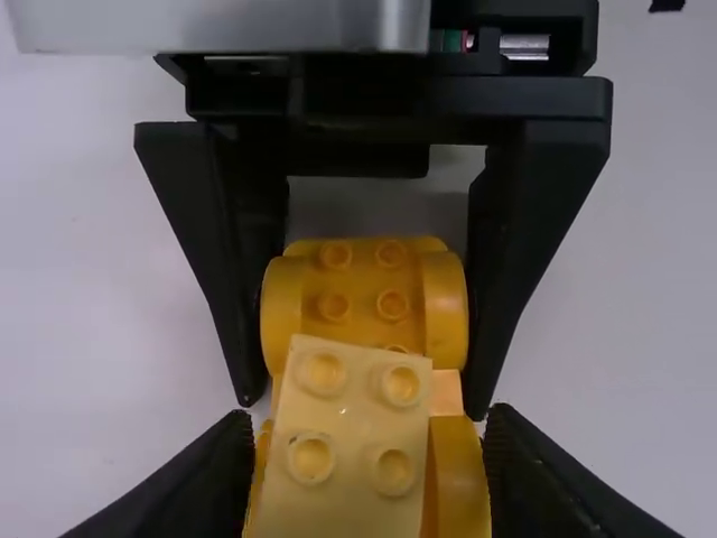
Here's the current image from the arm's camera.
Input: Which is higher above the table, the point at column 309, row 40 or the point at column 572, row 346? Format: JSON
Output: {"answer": "point at column 309, row 40"}
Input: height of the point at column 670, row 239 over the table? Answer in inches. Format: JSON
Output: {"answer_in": 0.0}
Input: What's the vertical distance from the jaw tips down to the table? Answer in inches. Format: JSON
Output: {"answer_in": 1.6}
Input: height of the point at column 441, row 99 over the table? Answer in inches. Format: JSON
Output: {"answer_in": 2.8}
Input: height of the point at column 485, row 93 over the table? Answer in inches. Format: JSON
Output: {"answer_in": 2.9}
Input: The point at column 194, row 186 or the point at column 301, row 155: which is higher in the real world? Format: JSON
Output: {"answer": "point at column 194, row 186"}
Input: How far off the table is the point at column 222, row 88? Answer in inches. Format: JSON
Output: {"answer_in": 2.5}
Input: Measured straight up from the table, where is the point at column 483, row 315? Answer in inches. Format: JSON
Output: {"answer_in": 1.4}
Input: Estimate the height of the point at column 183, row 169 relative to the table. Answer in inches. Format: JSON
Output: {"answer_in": 2.4}
